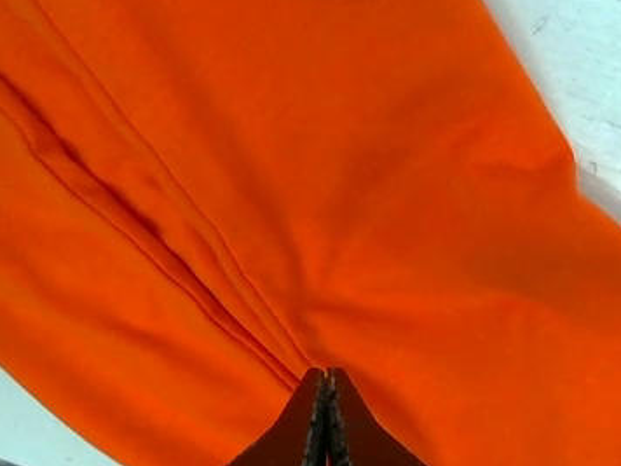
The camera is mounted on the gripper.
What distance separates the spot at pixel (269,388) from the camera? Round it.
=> 24 cm
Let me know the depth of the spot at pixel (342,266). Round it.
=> 22 cm
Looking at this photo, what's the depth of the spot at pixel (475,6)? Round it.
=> 18 cm
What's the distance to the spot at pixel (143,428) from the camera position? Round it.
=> 26 cm
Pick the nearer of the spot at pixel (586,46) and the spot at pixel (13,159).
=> the spot at pixel (586,46)
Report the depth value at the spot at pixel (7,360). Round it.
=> 26 cm
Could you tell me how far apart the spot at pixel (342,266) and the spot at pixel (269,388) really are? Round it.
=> 5 cm
